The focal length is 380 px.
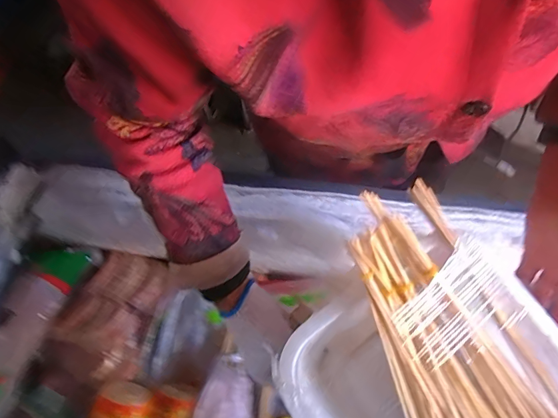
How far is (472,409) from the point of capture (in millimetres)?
285

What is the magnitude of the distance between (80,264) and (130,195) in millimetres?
320

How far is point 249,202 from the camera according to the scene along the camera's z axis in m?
0.531

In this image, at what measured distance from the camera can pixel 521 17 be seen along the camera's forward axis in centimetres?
19.8

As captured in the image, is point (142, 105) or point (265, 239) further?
point (265, 239)

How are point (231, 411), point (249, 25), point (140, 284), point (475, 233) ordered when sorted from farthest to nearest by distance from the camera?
point (140, 284) → point (231, 411) → point (475, 233) → point (249, 25)

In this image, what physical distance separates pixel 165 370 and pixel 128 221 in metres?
0.327

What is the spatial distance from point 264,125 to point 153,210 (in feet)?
0.713

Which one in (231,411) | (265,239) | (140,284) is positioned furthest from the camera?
(140,284)

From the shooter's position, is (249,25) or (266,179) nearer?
(249,25)

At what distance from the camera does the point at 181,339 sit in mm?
750

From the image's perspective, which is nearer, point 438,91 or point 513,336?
point 438,91

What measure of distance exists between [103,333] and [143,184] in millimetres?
479

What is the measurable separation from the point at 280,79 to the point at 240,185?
0.314 meters

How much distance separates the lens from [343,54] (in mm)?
221

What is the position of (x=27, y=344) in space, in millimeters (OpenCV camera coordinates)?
(-441, 236, 695)

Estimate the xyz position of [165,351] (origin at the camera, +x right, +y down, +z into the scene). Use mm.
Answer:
(-215, 269, 741)

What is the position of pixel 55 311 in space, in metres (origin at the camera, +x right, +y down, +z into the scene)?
(-0.418, 0.190, 0.737)

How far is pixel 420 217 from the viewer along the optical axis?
0.502 metres

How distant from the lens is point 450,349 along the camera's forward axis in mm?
291

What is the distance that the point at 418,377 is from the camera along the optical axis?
285 millimetres

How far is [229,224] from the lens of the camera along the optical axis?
1.336ft

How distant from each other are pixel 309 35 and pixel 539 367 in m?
0.299
